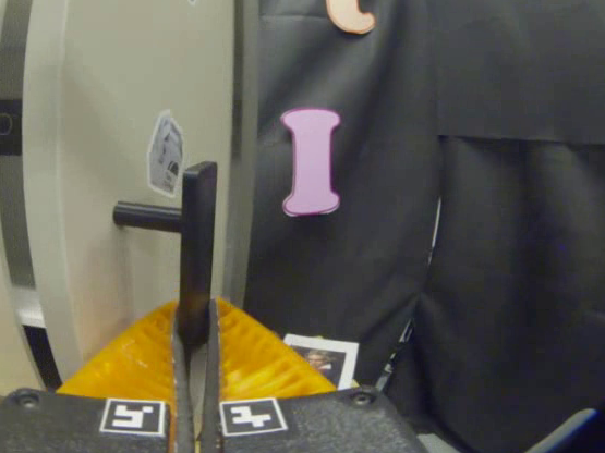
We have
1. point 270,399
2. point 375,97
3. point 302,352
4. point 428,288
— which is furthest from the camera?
point 428,288

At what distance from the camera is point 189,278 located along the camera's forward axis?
0.123m

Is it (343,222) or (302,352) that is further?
(343,222)

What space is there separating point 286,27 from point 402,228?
74.2cm

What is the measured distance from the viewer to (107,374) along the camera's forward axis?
81mm

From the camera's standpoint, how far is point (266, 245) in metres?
0.939

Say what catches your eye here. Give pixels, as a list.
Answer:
- open door (110, 96)

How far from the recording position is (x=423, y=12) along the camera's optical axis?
3.012 feet

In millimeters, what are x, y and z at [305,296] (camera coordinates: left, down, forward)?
(-19, 239, 1044)

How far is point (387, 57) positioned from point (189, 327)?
102.6 centimetres

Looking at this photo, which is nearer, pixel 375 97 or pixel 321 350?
pixel 321 350

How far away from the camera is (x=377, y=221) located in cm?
104.4

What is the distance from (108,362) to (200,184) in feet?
0.240

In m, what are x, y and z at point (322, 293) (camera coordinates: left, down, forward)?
(-0.068, 0.231, 1.061)

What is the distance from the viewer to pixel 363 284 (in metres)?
1.105

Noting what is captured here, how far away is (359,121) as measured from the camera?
3.016 ft

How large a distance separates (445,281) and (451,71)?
742 millimetres

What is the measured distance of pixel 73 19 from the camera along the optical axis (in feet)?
0.241
